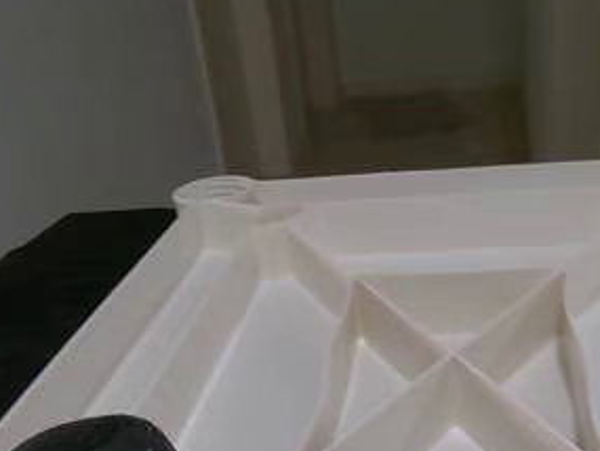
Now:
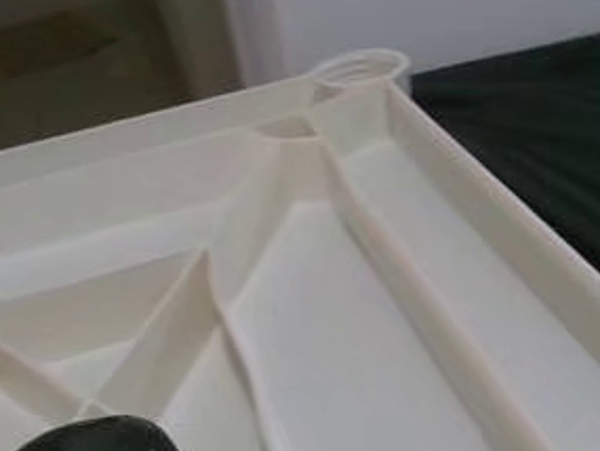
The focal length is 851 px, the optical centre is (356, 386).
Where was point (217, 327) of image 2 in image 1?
[555, 336]
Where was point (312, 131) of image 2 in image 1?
out of view
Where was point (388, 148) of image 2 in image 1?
out of view
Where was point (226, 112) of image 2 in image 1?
[597, 174]
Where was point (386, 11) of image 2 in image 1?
out of view
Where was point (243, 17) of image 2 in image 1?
out of view
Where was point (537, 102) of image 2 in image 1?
out of view
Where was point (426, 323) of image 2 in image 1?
out of view
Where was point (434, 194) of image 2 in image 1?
out of view
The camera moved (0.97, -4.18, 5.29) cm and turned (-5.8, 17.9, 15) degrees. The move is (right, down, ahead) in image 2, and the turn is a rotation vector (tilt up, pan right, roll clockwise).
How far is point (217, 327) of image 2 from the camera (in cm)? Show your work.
In image 1: (555, 336)
Lens distortion: small
With the camera's turn undone = (555, 336) rotated by (5.8, -17.9, -15) degrees = (258, 236)
Shift in y = 236 - 327 = -91 px
Pixels from centre = 236 - 386 = -150 px
Depth = (focal length · move down - pixels from centre · move ahead) / shift = (851 · (-4.18) - (-150) · 5.29) / (-91) = (-3557.18 - (-793.5)) / (-91) = -2763.68 / (-91) = 30.4 cm
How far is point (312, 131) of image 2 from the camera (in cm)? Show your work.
In image 1: out of view, so can't triangulate
Estimated depth ≈ 37.8 cm
